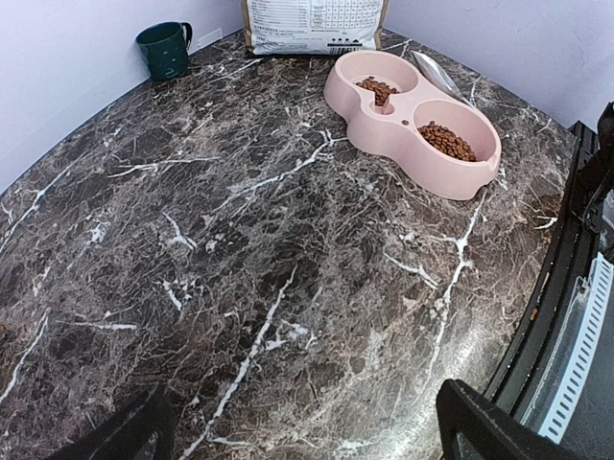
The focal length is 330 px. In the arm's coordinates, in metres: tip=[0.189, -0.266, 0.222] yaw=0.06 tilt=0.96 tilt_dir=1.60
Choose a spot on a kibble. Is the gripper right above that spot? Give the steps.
Kibble: pixel (436, 134)
Going straight down, the gripper lands at: (299, 410)
Error right in the image ≈ 0.192 m
Error up in the image ≈ 0.324 m
Image right, in the arm's axes = (cos(yaw), sin(yaw)) = (cos(0.06), sin(0.06)) = (0.998, 0.060)
Image up, in the arm's axes = (-sin(yaw), cos(yaw)) = (-0.060, 0.998)
Move = error right · image right + error up · image up = 0.192 · (0.998, 0.060) + 0.324 · (-0.060, 0.998) = (0.172, 0.335) m
Goal = tip + move = (0.189, -0.266) + (0.172, 0.335) = (0.361, 0.069) m
Distance to move = √(0.172² + 0.335²) = 0.377 m
Lined up (within 0.02 m)? 0.377 ≥ 0.02, so no
